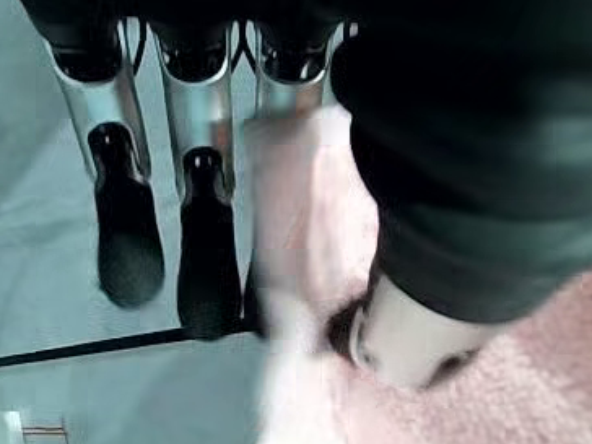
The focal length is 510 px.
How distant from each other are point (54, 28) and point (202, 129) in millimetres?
50

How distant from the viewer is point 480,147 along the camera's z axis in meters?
0.061

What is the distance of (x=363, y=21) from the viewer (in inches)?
2.53

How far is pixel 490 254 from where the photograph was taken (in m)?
0.077

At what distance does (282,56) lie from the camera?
0.121 m

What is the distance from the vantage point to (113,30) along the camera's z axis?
0.106m

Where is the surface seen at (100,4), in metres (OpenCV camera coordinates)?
(-0.033, -0.037, 0.086)

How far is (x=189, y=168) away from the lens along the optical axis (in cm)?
14.7

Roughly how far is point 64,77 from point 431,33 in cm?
9.1

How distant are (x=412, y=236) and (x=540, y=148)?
2.7cm

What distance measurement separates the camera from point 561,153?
0.058 meters

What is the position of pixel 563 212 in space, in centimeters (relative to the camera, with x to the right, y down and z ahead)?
(3.3, -0.1, 6.7)

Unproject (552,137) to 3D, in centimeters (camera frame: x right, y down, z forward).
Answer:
(2.7, -0.9, 5.7)

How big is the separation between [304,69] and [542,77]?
8.0 cm

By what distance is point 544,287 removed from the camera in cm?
8.4

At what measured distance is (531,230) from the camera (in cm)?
7.1

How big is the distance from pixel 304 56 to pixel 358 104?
5.4cm
